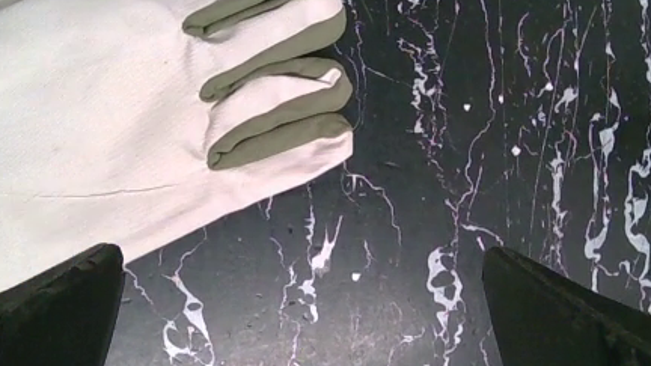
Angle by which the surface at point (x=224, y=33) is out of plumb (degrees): 78
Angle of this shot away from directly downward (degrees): 24
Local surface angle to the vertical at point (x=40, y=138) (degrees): 82
